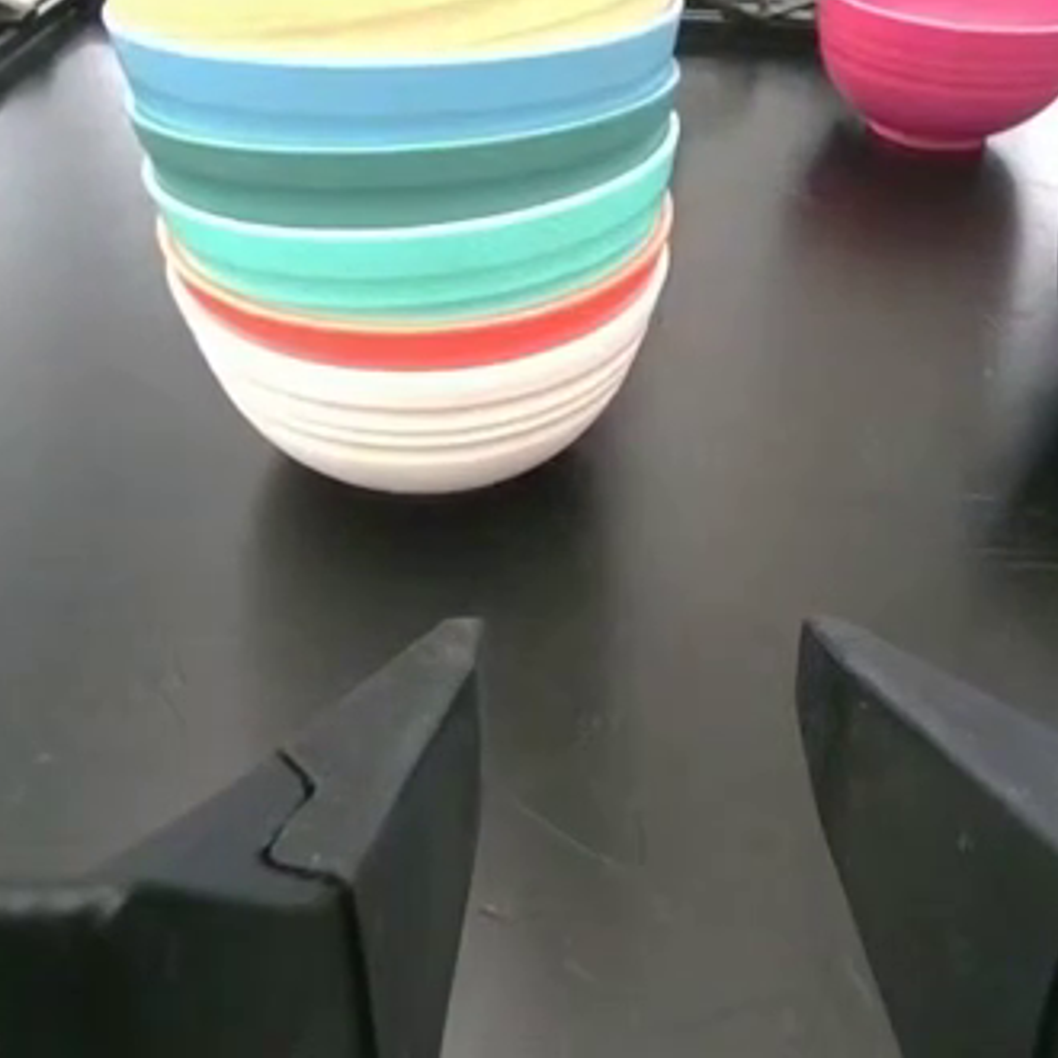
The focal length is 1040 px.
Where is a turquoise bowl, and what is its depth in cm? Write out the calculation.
Pixel: (476, 267)
Opposite edges: (187, 250), (659, 209)
Apparent size = √((659 - 187)² + (250 - 209)²) = 474 px
Physical size ≈ 12.0 cm
Depth = focal length · physical size / apparent size = 1040 · 12.0 / 474 = 26.3 cm
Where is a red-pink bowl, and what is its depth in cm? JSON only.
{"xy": [963, 30], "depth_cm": 47.9}
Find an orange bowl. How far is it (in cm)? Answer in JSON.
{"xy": [322, 338], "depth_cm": 25.6}
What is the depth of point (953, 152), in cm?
55.8
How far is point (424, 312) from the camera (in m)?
0.250
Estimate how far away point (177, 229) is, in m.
0.257
